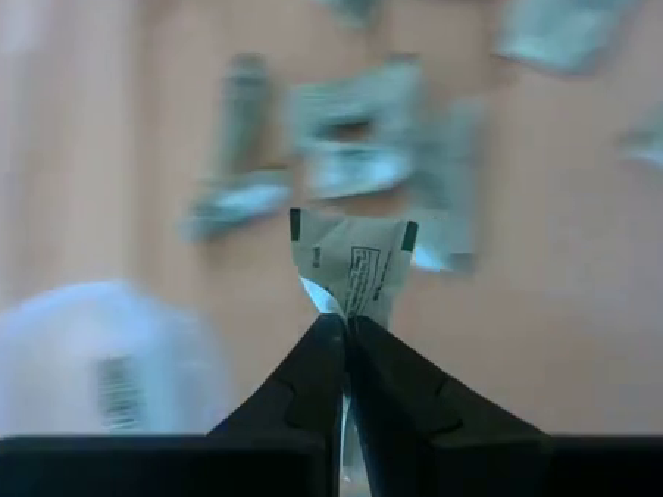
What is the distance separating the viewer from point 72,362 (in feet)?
0.760

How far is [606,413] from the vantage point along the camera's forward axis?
0.141 m

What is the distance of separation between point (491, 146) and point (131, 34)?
0.204 metres

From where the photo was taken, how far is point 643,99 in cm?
15.1

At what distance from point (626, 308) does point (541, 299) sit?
0.023 meters

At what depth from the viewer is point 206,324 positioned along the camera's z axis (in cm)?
20.2

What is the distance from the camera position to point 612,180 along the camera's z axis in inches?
5.95

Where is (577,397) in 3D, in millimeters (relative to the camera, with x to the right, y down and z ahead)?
(73, 44, 145)

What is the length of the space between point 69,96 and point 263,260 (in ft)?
0.565

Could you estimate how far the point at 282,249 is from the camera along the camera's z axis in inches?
7.60

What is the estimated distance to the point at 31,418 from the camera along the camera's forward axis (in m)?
0.238

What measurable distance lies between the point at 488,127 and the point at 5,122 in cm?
29.2

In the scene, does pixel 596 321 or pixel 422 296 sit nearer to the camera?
pixel 596 321

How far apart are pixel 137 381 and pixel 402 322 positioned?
0.114 m

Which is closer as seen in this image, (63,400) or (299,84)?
(299,84)

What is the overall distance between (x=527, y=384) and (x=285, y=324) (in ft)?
0.287

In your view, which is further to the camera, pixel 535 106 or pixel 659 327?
pixel 535 106

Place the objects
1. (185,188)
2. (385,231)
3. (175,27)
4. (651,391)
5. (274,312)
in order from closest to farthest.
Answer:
(385,231), (651,391), (274,312), (185,188), (175,27)

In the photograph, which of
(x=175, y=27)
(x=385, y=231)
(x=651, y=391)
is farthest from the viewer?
(x=175, y=27)

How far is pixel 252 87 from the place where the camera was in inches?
8.01

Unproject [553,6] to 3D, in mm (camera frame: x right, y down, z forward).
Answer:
(74, -81, 164)

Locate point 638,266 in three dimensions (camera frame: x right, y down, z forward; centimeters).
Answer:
(9.0, 0.5, 14.5)

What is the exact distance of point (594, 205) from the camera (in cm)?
15.2
